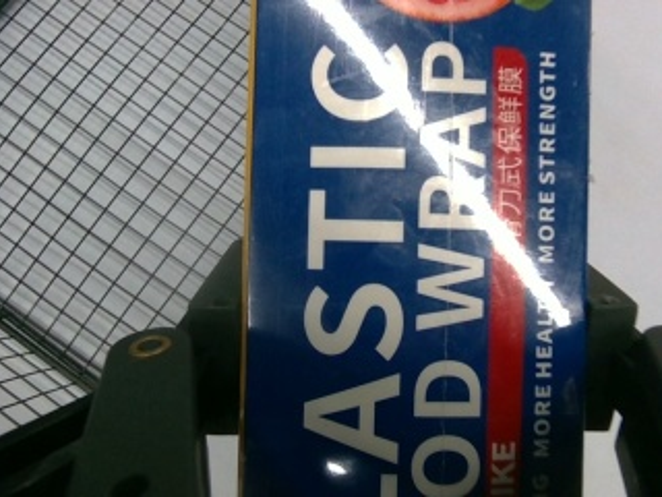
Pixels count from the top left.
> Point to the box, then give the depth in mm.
column 416, row 239, 69 mm
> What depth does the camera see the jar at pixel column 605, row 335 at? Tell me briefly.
There isn't a jar in this view.
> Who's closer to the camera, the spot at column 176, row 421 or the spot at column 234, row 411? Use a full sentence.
Between the spot at column 176, row 421 and the spot at column 234, row 411, the one closer to the camera is the spot at column 176, row 421.
